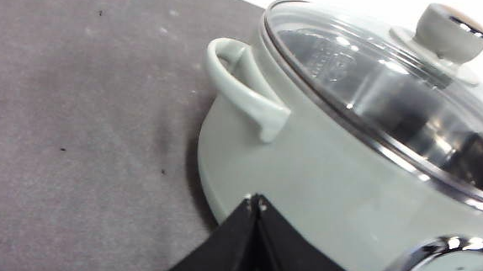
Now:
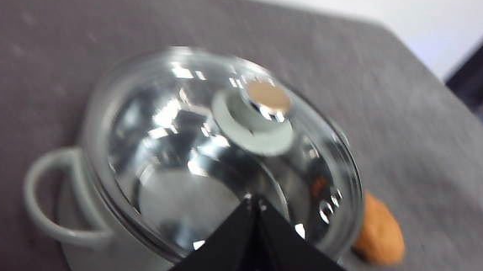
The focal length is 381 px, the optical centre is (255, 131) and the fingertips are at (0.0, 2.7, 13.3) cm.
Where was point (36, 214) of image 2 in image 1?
[221, 71]
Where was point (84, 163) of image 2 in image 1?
[261, 47]
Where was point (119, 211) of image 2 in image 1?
[303, 79]
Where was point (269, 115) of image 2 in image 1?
[468, 31]
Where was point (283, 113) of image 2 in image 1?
[482, 33]
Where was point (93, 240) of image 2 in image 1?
[270, 113]
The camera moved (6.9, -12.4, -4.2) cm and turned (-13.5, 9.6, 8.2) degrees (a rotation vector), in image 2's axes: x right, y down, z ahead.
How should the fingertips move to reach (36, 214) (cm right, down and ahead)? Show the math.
Match in image 1: (221, 71)
Lens distortion: small
With the camera's turn undone = (221, 71) rotated by (13.5, -9.6, -8.2) degrees = (134, -19)
Disparity in y = -19 - 214 = -233 px
Pixels from centre = -19 - 131 = -150 px
Depth = (focal length * move down - pixels from centre * move ahead) / disparity = (381 * (-12.4) - (-150) * (-4.2)) / (-233) = (-4724.4 - 630) / (-233) = -5354.4 / (-233) = 23.0 cm
Right of the camera = (x - centre x) * depth / focal length = (36 - 255) * 23.0 / 381 = -13.2 cm
Down from the camera = (y - centre y) * depth / focal length = (214 - 131) * 23.0 / 381 = 5.0 cm
From the fingertips = (right, down, depth) - fingertips = (-13.2, 5.0, 23.0) - (0.0, 2.7, 13.3) = (-13.2, 2.3, 9.7) cm
Between the fingers? no
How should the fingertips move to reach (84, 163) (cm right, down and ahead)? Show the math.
Match in image 1: (261, 47)
Lens distortion: small
With the camera's turn undone = (261, 47) rotated by (13.5, -9.6, -8.2) degrees = (174, -51)
Disparity in y = -51 - 163 = -214 px
Pixels from centre = -51 - 131 = -182 px
Depth = (focal length * move down - pixels from centre * move ahead) / disparity = (381 * (-12.4) - (-182) * (-4.2)) / (-214) = (-4724.4 - 764.4) / (-214) = -5488.8 / (-214) = 25.6 cm
Right of the camera = (x - centre x) * depth / focal length = (84 - 255) * 25.6 / 381 = -11.5 cm
Down from the camera = (y - centre y) * depth / focal length = (163 - 131) * 25.6 / 381 = 2.2 cm
From the fingertips = (right, down, depth) - fingertips = (-11.5, 2.2, 25.6) - (0.0, 2.7, 13.3) = (-11.5, -0.5, 12.3) cm
Between the fingers? no
